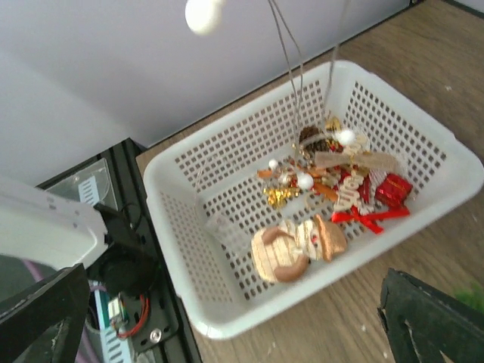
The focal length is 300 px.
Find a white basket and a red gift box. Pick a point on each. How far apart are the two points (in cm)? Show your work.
White basket: at (225, 298), depth ≈ 36.8 cm
Red gift box: at (394, 190), depth ≈ 37.8 cm
Offset across the image ≈ 25.5 cm
Depth offset = 37.8 − 36.8 = 1.0 cm
Distance = √(offset across the image² + depth offset²) = √(25.5² + 1.0²) = 25.5 cm
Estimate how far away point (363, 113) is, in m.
0.433
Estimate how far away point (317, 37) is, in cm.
64.5
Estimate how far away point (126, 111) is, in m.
0.583
